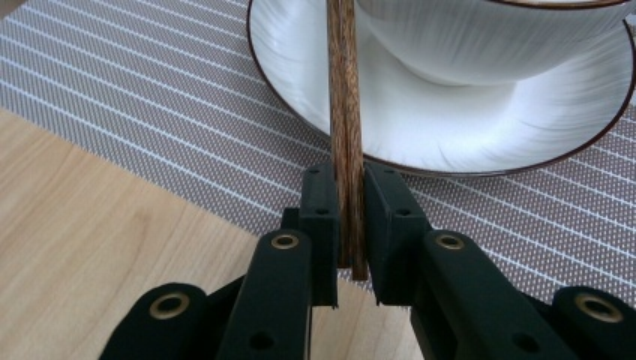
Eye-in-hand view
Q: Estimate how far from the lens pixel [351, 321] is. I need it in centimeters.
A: approx. 12.7 centimeters
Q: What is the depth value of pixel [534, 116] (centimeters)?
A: approx. 15.6 centimeters
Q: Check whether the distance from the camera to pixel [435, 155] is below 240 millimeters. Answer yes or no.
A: yes
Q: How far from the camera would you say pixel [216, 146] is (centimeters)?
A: approx. 16.2 centimeters
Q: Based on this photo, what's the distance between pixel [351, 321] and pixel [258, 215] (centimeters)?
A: approx. 5.9 centimeters
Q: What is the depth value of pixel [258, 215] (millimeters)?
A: approx. 146 millimeters
